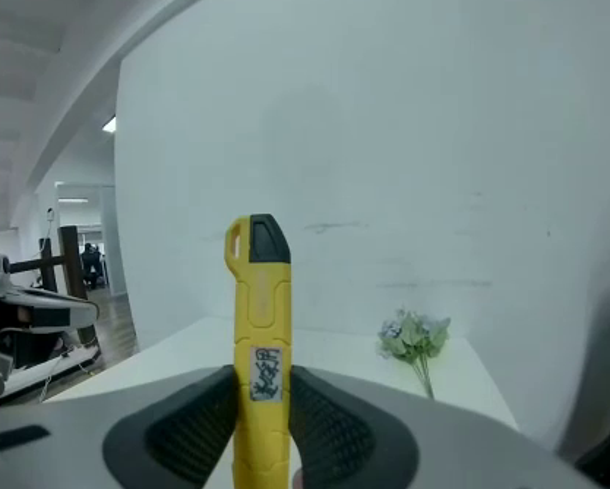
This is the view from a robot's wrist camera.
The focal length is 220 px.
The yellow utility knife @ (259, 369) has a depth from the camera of 97 millimeters.
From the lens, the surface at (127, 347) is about 1711 millimeters away.
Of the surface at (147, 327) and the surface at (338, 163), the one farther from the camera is the surface at (147, 327).
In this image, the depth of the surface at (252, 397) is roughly 93 millimeters.
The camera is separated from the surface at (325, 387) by 82 millimeters.
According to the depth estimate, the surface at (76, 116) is 1078 millimeters from the camera.
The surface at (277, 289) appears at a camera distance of 108 millimeters.
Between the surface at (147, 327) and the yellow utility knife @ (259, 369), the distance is 1119 millimeters.
